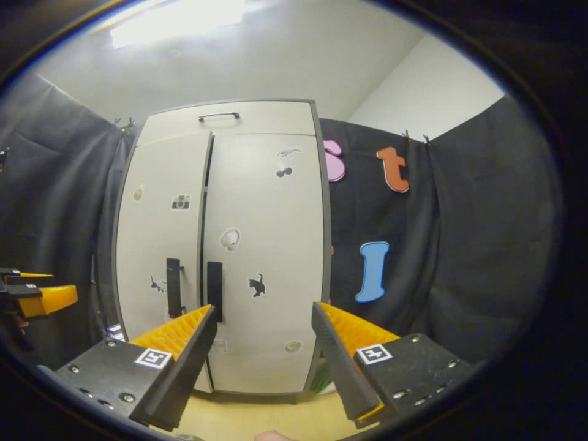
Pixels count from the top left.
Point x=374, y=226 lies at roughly 838 mm from the camera.
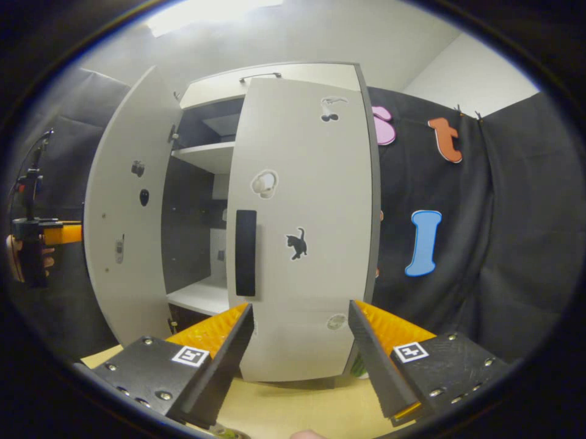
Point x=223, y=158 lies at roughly 507 mm from the camera.
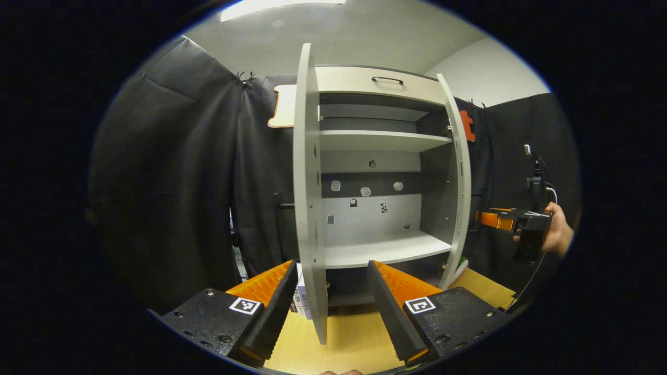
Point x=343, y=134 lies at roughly 482 mm from the camera.
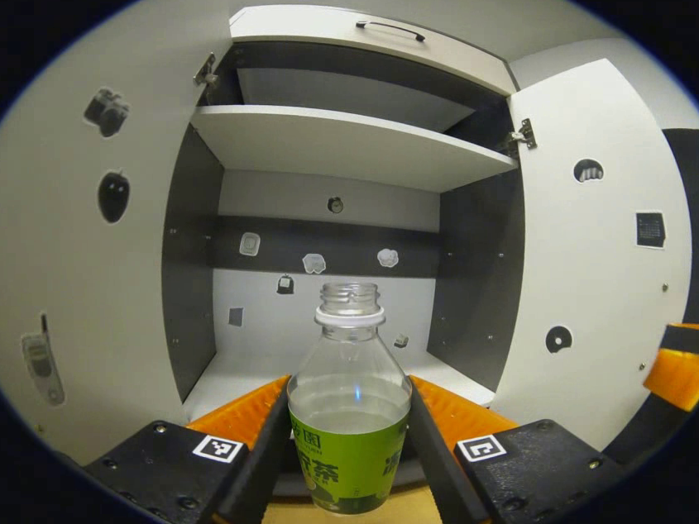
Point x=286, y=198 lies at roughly 518 mm from the camera.
